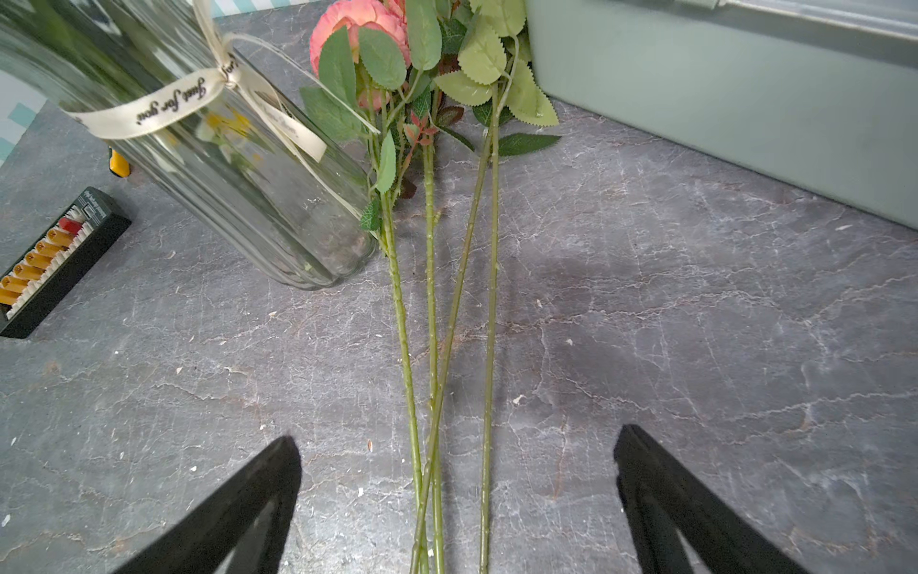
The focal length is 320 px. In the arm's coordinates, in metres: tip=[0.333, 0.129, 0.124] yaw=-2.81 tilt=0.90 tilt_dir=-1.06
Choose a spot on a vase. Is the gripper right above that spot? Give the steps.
Vase: at (97, 52)
Spot straight below the gripper: (489, 448)
Gap right in the image ≈ -0.127 m
Gap up in the image ≈ 0.127 m
Image right, in the arm's axes = (cos(yaw), sin(yaw)) = (cos(-2.81), sin(-2.81)) = (-0.946, -0.326)
Image up, in the arm's axes = (-sin(yaw), cos(yaw)) = (0.326, -0.946)
Move = gap right × image right + gap up × image up = -0.127 × (-0.946, -0.326) + 0.127 × (0.326, -0.946) = (0.162, -0.079) m
Goal = tip + move = (0.333, 0.129) + (0.162, -0.079) = (0.495, 0.050) m
Distance to move = √(0.162² + (-0.079)²) = 0.180 m
Lined up (within 0.02 m)? 0.180 ≥ 0.02, so no
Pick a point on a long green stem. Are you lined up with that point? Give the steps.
Long green stem: at (495, 116)
Spot straight below the gripper: (489, 448)
Gap right in the image ≈ 0.013 m
Gap up in the image ≈ 0.223 m
Image right, in the arm's axes = (cos(yaw), sin(yaw)) = (cos(-2.81), sin(-2.81)) = (-0.946, -0.326)
Image up, in the arm's axes = (-sin(yaw), cos(yaw)) = (0.326, -0.946)
Move = gap right × image right + gap up × image up = 0.013 × (-0.946, -0.326) + 0.223 × (0.326, -0.946) = (0.060, -0.215) m
Goal = tip + move = (0.333, 0.129) + (0.060, -0.215) = (0.393, -0.086) m
Distance to move = √(0.060² + (-0.215)²) = 0.223 m
Lined up (within 0.02 m)? 0.223 ≥ 0.02, so no
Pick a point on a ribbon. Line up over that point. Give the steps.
Ribbon: at (141, 116)
Spot straight below the gripper: (489, 448)
Gap right in the image ≈ -0.132 m
Gap up in the image ≈ 0.121 m
Image right, in the arm's axes = (cos(yaw), sin(yaw)) = (cos(-2.81), sin(-2.81)) = (-0.946, -0.326)
Image up, in the arm's axes = (-sin(yaw), cos(yaw)) = (0.326, -0.946)
Move = gap right × image right + gap up × image up = -0.132 × (-0.946, -0.326) + 0.121 × (0.326, -0.946) = (0.164, -0.071) m
Goal = tip + move = (0.333, 0.129) + (0.164, -0.071) = (0.497, 0.058) m
Distance to move = √(0.164² + (-0.071)²) = 0.179 m
Lined up already (within 0.02 m)? 0.179 ≥ 0.02, so no
